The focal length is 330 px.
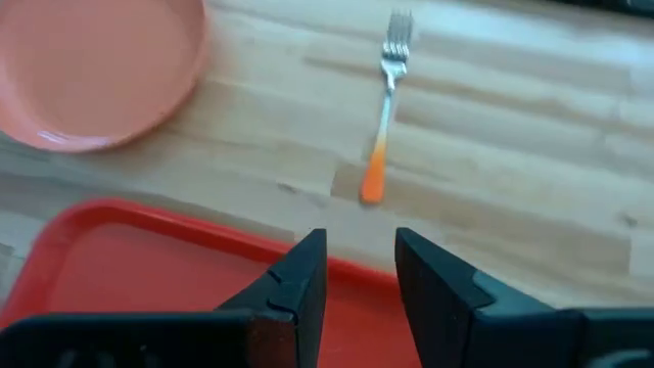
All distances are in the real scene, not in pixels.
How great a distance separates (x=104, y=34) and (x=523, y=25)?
0.481m

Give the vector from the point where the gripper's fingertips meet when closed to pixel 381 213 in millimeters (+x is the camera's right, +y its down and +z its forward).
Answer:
(39, 9, 218)

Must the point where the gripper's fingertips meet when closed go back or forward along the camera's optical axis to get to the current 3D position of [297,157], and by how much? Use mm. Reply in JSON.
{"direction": "forward", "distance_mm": 234}

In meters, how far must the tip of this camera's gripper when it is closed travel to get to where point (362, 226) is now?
0.218

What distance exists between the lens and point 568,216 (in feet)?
1.048

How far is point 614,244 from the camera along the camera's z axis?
1.023 ft

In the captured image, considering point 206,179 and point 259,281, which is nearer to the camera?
point 259,281

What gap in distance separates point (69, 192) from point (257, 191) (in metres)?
0.198

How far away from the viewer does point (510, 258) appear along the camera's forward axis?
313 mm

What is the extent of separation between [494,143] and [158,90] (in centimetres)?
36.5

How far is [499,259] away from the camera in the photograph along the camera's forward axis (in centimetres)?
31.3

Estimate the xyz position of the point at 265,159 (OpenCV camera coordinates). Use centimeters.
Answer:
(-6.9, -2.6, 34.3)

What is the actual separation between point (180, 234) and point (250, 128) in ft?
0.421

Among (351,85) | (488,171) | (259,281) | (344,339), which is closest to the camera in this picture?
(259,281)

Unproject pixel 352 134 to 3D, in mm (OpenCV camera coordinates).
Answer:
(21, -53, 346)

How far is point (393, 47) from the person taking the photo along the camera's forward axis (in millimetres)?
365

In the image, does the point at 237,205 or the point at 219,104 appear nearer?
the point at 237,205

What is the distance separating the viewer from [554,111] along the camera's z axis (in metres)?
0.344

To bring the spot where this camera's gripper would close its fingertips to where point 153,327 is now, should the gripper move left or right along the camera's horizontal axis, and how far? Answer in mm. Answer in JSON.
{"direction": "left", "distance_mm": 29}

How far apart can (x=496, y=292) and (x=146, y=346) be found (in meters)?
0.060

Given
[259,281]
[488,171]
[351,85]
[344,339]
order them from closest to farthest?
1. [259,281]
2. [344,339]
3. [488,171]
4. [351,85]

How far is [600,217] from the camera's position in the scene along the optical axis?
318 mm

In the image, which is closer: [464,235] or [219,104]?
[464,235]

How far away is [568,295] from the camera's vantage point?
0.303 metres

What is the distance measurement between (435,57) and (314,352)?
35.6 centimetres

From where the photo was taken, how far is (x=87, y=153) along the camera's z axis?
35.2 cm

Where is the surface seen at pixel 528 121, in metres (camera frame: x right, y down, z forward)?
(0.205, -0.067, 0.342)
